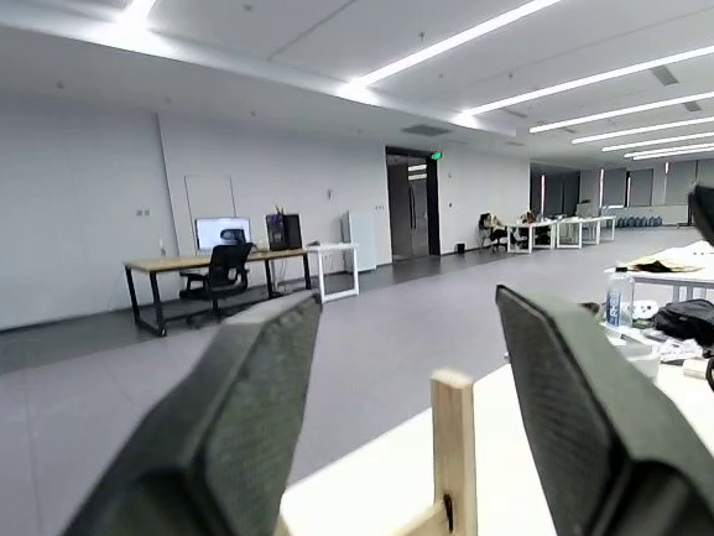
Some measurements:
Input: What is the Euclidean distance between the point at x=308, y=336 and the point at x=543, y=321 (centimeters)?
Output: Around 5.2 centimeters
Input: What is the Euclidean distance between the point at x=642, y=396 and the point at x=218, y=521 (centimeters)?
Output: Around 6.7 centimeters
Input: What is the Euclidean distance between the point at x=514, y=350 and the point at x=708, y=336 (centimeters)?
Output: Around 111.6 centimeters
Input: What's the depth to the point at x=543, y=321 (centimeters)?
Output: Around 6.9 centimeters
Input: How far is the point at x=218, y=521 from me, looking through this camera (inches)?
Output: Around 2.2 inches
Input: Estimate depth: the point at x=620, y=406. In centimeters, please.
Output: Around 5.3 centimeters
